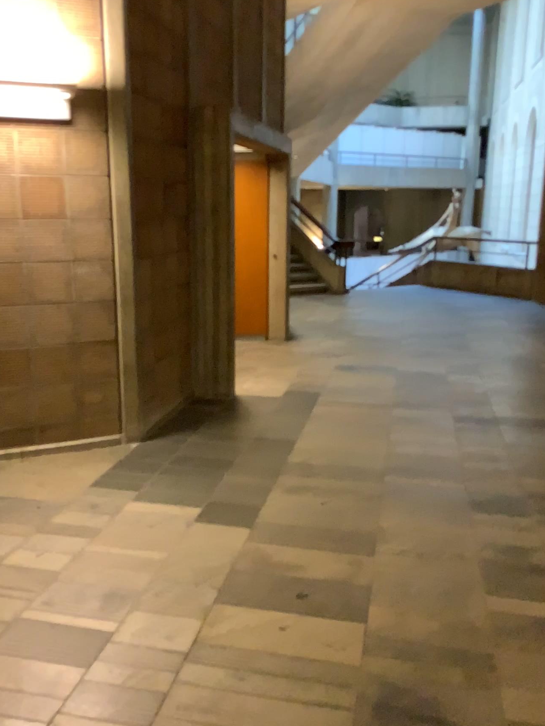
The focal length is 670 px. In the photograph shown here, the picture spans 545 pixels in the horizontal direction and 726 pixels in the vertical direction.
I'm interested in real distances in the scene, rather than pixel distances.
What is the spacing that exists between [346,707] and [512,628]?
0.78 metres

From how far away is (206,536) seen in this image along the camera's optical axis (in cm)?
320

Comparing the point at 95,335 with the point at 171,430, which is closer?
the point at 95,335

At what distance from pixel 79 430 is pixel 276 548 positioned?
1.79m

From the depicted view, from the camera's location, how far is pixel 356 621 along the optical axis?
8.41 feet

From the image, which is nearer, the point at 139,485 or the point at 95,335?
the point at 139,485

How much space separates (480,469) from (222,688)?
2400 millimetres

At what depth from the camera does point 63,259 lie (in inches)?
158

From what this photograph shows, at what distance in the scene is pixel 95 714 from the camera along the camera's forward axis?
2.08 metres

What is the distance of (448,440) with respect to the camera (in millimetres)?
4549

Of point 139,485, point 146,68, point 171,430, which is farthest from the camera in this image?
point 171,430

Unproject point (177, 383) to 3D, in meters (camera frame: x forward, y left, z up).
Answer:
(4.90, 0.70, -0.15)

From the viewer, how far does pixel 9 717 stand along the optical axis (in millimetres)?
2064

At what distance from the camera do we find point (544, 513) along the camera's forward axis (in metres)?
3.50

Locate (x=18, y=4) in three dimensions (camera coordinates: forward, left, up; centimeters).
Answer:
(359, 139, 196)

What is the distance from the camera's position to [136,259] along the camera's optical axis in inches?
168

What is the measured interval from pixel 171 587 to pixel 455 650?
1.14 m

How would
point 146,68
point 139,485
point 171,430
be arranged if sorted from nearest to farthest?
point 139,485 < point 146,68 < point 171,430

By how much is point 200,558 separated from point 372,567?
76cm

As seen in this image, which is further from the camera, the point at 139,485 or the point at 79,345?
the point at 79,345

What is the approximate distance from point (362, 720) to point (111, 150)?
10.9ft

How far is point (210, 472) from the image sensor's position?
3.94 meters

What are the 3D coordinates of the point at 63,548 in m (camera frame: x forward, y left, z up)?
(3.07, 0.96, -0.85)
